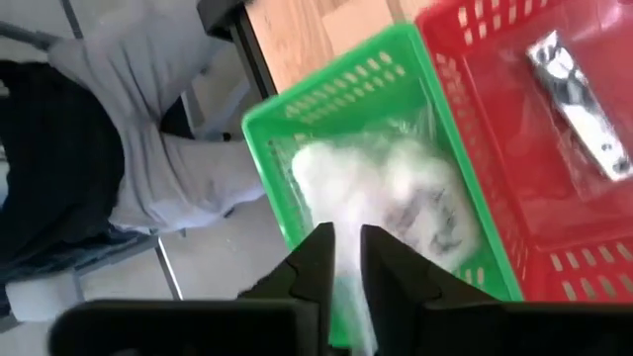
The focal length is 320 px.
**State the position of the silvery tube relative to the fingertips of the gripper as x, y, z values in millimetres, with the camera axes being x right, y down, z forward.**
[117, -58, 46]

